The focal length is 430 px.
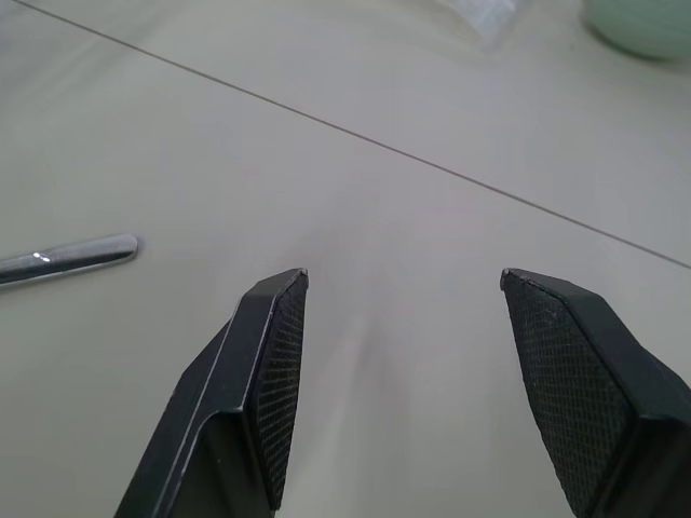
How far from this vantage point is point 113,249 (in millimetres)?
170

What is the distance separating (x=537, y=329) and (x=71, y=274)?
0.528ft

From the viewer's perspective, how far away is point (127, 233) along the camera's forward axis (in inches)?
6.95

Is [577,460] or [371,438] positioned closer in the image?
[577,460]

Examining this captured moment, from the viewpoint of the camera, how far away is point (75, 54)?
0.825 ft

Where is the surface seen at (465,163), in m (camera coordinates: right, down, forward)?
(0.074, -0.056, 0.251)

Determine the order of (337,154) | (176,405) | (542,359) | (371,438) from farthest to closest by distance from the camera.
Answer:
(337,154), (371,438), (542,359), (176,405)

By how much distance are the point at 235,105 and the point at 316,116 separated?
4.8 centimetres

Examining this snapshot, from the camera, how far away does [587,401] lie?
0.065 m

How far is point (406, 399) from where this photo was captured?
146 mm

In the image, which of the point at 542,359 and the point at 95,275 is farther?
the point at 95,275

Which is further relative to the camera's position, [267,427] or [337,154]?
[337,154]

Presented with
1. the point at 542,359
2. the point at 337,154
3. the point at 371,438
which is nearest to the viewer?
the point at 542,359

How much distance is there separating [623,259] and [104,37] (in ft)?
1.095

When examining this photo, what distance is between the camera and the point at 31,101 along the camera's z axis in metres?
0.221

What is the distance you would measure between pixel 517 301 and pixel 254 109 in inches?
7.98

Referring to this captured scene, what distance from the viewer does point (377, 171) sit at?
9.15 inches

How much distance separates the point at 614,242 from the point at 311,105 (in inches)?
7.51

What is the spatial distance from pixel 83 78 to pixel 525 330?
0.877 ft

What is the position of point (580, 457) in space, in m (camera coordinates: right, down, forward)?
(0.038, 0.031, 0.067)

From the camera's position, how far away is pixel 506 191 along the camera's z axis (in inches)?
9.50

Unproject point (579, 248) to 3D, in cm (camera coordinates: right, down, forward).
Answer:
(12.6, -0.5, 22.2)

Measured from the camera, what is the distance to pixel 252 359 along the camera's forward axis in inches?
2.53
